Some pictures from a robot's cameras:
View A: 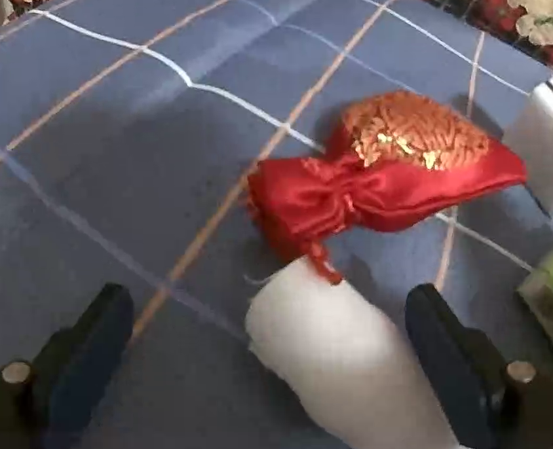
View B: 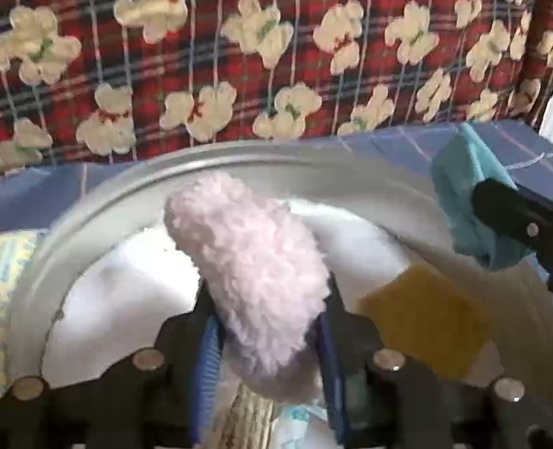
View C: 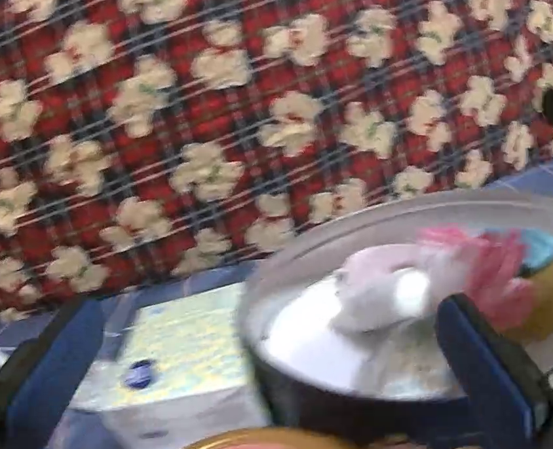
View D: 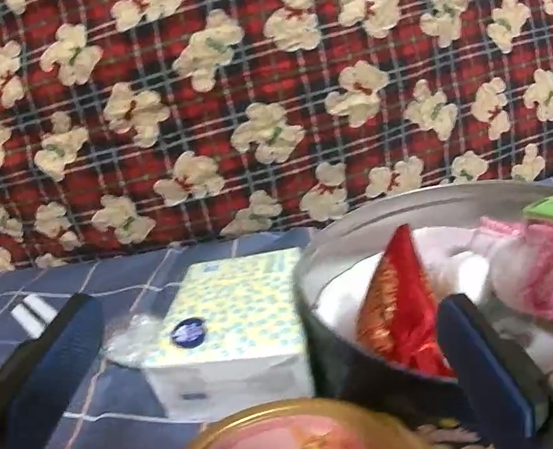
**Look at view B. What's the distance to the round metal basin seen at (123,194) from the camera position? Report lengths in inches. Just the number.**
9.3

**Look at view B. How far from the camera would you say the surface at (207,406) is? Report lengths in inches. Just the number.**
3.2

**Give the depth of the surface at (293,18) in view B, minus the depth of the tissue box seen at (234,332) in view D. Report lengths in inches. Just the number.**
4.8

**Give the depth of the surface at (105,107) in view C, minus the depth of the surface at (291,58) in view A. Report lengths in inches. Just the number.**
6.8

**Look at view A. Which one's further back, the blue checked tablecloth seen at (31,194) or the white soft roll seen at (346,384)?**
blue checked tablecloth

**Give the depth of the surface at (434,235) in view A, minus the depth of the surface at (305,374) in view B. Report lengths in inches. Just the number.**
2.5

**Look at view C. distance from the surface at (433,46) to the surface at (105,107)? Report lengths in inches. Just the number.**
16.3

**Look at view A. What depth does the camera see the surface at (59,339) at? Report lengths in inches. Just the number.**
3.1

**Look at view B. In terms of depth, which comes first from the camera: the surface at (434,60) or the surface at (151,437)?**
surface at (151,437)

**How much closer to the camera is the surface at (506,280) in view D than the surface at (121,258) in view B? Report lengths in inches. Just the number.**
1.7

